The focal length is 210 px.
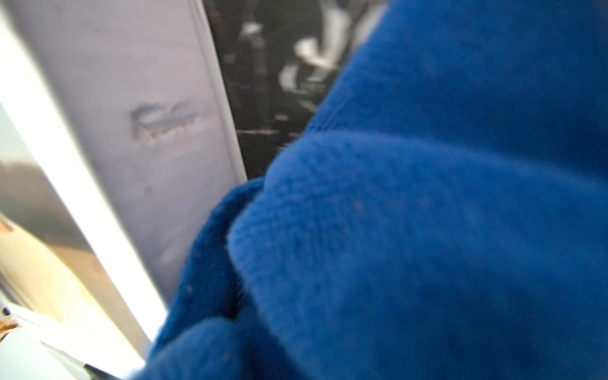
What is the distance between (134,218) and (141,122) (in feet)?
0.087

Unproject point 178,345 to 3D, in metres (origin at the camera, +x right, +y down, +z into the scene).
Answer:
(-0.035, 0.042, 0.062)

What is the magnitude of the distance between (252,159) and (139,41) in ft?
0.141

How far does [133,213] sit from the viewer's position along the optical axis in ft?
0.208

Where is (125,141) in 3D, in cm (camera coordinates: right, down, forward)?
(-4.8, -1.3, 5.9)

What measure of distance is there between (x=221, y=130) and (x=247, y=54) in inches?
1.00

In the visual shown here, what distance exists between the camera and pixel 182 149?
0.232 ft

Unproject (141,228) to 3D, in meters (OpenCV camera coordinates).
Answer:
(-0.048, 0.011, 0.066)

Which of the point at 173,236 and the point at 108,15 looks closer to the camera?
the point at 108,15

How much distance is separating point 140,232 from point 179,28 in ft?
0.191

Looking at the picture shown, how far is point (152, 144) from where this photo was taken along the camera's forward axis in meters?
0.064

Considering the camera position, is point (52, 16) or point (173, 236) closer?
point (52, 16)

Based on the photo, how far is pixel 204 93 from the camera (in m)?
0.071

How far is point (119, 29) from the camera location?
0.054 metres

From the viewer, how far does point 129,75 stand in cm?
5.8

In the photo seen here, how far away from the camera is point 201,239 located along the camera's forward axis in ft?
0.215

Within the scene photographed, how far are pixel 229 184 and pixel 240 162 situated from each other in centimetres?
1.0

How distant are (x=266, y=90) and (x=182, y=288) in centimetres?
6.4

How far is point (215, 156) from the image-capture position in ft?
0.255

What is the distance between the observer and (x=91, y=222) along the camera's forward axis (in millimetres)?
61
